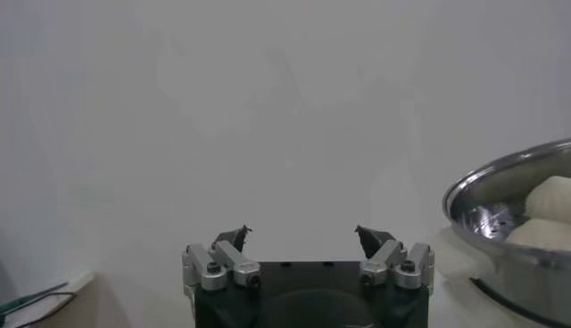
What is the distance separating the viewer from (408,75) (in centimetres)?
55.8

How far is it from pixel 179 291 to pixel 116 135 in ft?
1.182

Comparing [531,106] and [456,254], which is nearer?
[456,254]

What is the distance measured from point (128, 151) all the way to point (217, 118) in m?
0.197

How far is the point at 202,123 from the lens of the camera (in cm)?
58.4

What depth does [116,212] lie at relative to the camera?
614 millimetres

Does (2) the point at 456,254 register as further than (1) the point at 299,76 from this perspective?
No

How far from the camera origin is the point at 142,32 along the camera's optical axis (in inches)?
21.91

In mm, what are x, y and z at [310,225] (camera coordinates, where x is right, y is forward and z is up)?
(49, 619, -128)

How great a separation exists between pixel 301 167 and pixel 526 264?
15.79 inches

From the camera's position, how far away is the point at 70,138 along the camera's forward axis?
0.589m

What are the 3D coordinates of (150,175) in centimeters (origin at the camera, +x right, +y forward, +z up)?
(-28.1, 60.2, -2.0)

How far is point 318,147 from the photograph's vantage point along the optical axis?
588 mm

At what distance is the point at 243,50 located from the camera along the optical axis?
55.8cm

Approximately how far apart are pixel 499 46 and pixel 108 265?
90.2cm

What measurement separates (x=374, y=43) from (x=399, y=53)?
0.051 meters

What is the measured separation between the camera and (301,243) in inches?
24.68

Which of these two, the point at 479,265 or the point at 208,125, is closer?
the point at 479,265

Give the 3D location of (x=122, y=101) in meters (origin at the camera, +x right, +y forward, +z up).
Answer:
(-0.326, 0.578, 0.127)

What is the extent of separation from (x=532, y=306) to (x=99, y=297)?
762 millimetres

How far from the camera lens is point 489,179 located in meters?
0.407
